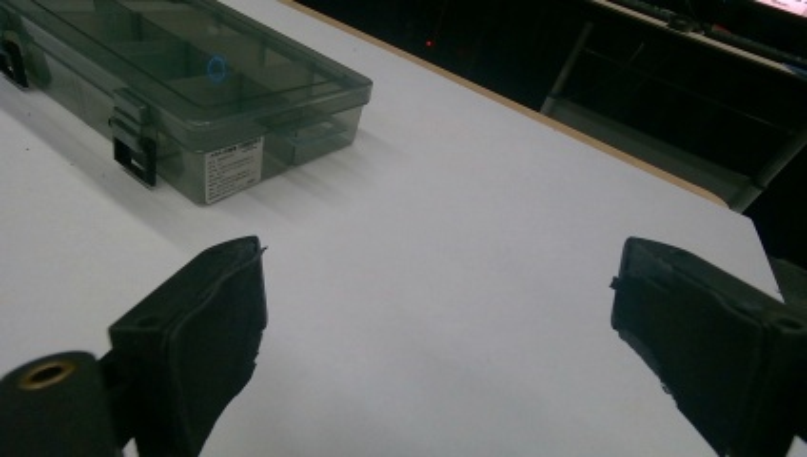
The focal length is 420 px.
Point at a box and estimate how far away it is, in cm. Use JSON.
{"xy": [219, 105], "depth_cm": 19.3}
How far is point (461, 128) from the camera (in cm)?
37.3
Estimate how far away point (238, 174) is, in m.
0.214
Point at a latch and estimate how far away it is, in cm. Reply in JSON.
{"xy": [136, 147], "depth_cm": 19.0}
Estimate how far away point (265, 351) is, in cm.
15.5
